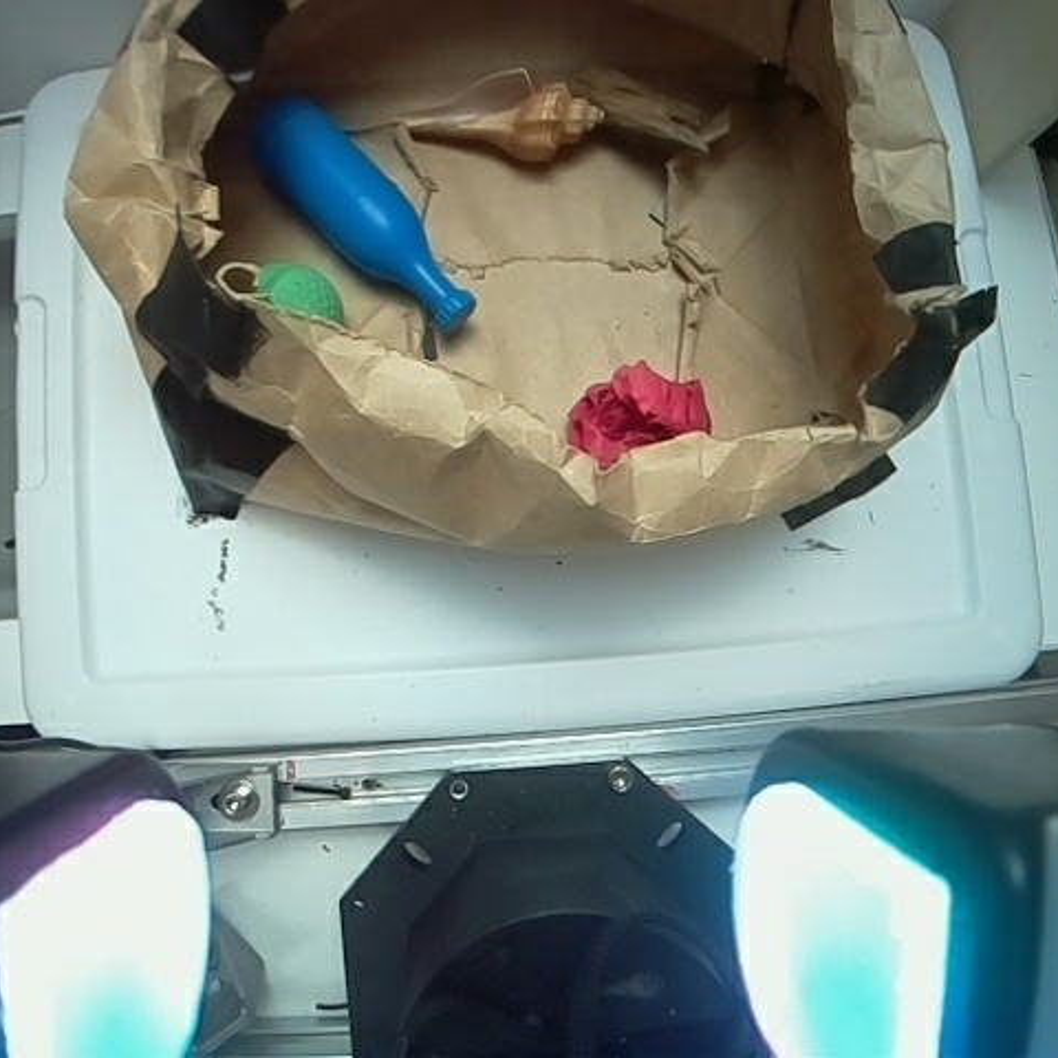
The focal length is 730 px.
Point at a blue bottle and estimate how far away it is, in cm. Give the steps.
Location: (358, 212)
Edges: (332, 246), (396, 182)
Size in pixels = √((396 - 332)² + (246 - 182)²) = 91 px
True size ≈ 3.5 cm
Depth = focal length · true size / size in pixels = 730 · 3.5 / 91 = 28.1 cm
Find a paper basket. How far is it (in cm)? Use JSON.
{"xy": [508, 472], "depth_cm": 18.4}
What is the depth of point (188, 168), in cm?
22.0
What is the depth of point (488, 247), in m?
0.300
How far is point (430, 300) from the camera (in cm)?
27.6
